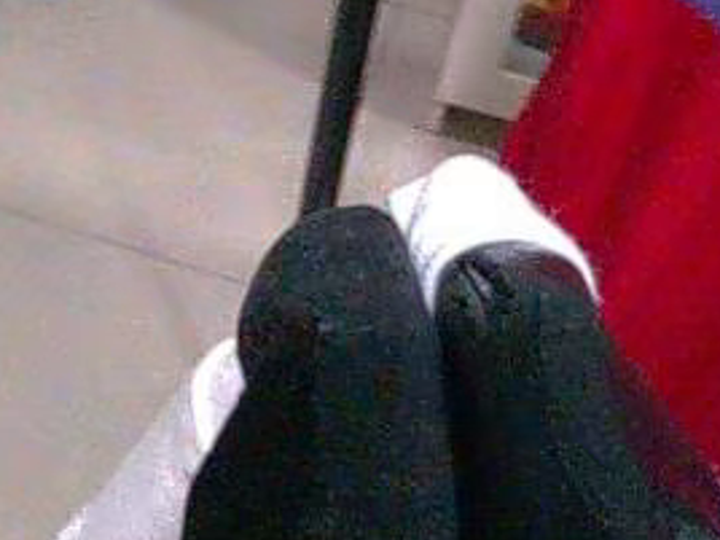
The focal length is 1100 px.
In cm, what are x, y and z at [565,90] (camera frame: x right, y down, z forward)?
(11.9, -10.5, 63.1)

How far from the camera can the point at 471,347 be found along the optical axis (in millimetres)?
75

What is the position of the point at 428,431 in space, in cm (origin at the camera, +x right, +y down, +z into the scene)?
(0.4, 1.0, 6.7)

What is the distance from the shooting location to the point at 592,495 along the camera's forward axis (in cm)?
6.4

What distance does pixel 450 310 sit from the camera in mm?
79

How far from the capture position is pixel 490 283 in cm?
7.9

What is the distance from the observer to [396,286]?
3.07 inches

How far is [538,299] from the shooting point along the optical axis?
3.01 inches

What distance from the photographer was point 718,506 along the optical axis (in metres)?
0.07

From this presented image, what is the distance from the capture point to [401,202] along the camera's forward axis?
0.10m

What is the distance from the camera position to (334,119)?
2.008ft
